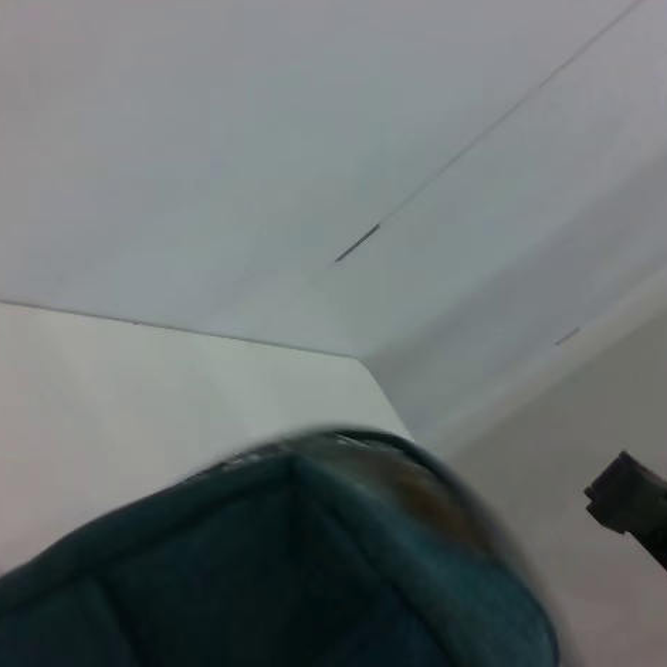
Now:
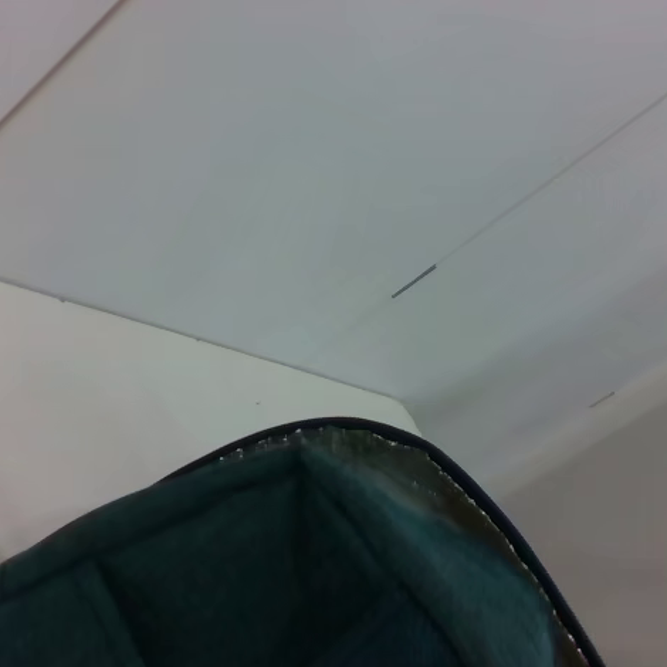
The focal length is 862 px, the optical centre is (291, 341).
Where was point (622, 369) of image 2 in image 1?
[582, 305]
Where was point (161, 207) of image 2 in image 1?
[71, 197]
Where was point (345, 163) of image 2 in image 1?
[266, 134]
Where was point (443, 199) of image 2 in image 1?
[377, 159]
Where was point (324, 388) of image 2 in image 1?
[276, 356]
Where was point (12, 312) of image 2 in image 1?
out of view
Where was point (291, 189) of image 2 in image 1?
[211, 165]
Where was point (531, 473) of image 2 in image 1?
[501, 411]
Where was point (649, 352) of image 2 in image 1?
[608, 286]
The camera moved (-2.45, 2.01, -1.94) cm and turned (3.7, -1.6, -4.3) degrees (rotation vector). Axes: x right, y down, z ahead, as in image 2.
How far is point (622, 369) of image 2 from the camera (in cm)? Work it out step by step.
Same point in image 1: (582, 305)
Lens distortion: small
With the camera's turn undone = (582, 305) rotated by (-3.7, 1.6, 4.3) degrees = (609, 384)
Disparity in y = 384 − 369 = 15 px
Pixels from centre = 384 − 341 = 43 px
Depth = (focal length × move down − pixels from centre × move ahead) ÷ disparity = (862 × 2.01 − 43 × (-1.94)) ÷ 15 = (1732.62 − (-83.42)) ÷ 15 = 1816.04 ÷ 15 = 121.1 cm
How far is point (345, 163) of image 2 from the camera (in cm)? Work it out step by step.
Same point in image 1: (266, 134)
Lens distortion: small
With the camera's turn undone = (266, 134) rotated by (-3.7, 1.6, 4.3) degrees = (304, 192)
Disparity in x = 304 − 345 = -41 px
Pixels from centre = 304 − 291 = 13 px
Depth = (focal length × move right − pixels from centre × move ahead) ÷ disparity = (862 × (-2.45) − 13 × (-1.94)) ÷ (-41) = (-2111.9 − (-25.22)) ÷ (-41) = -2086.68 ÷ (-41) = 50.9 cm
